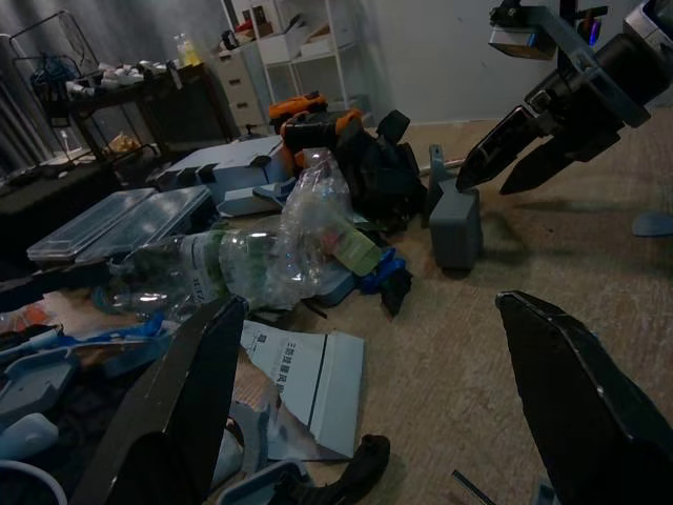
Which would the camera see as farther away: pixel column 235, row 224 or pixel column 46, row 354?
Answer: Pixel column 235, row 224
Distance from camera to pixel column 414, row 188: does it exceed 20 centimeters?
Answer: Yep
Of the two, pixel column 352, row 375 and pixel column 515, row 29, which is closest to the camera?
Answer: Pixel column 352, row 375
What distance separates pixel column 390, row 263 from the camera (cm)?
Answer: 33.7 centimeters
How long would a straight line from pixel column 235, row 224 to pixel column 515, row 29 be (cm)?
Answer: 35.2 centimeters
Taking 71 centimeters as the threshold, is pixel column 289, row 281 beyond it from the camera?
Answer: Nope
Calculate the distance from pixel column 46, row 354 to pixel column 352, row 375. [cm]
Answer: 21.4 centimeters
